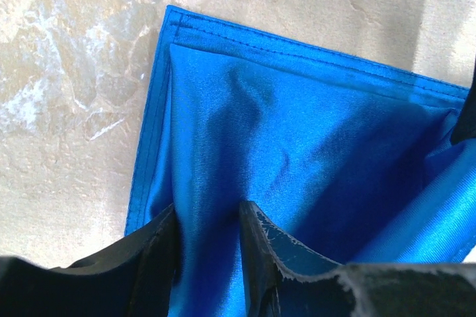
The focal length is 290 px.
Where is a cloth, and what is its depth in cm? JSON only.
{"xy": [292, 127], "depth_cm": 14.6}
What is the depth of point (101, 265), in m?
0.072
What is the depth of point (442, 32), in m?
0.155
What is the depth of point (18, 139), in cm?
13.7
